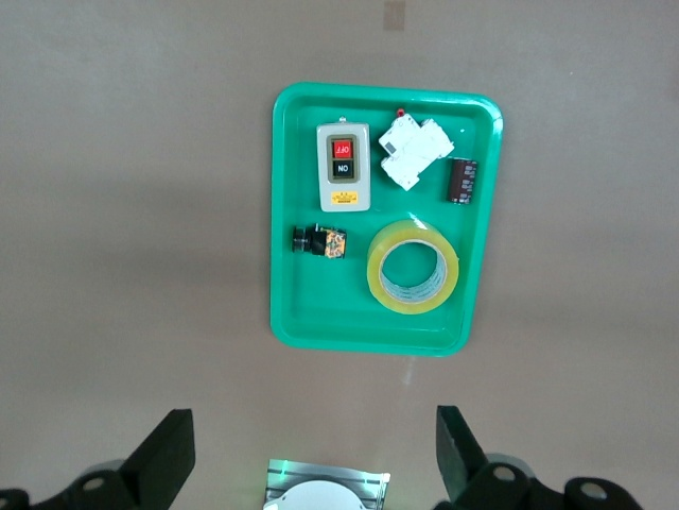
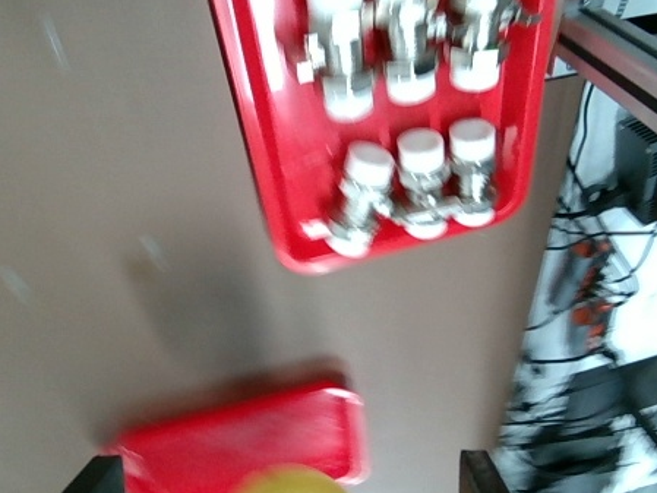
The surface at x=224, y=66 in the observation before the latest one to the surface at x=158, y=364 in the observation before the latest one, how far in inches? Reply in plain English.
As the crow flies, the surface at x=224, y=66 in the observation before the latest one to the surface at x=158, y=364 in the observation before the latest one is 16.5 in.
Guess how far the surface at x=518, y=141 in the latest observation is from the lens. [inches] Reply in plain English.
By my estimate, the surface at x=518, y=141 in the latest observation is 21.3 in from the camera.
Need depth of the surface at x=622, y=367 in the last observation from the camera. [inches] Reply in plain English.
In camera coordinates, the surface at x=622, y=367 in the last observation has a depth of 36.6 in.
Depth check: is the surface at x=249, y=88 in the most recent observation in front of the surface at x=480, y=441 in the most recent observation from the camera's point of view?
yes
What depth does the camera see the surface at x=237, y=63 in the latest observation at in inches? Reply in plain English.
Relative to the camera, the surface at x=237, y=63 in the latest observation sits at a depth of 16.9 in.
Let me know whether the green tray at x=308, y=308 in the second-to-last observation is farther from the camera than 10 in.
yes
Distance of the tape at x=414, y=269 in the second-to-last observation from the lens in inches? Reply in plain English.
The distance from the camera to the tape at x=414, y=269 in the second-to-last observation comes out to 21.5 in.
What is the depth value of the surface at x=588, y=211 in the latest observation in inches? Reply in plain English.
The camera depth at the surface at x=588, y=211 in the latest observation is 26.0 in.
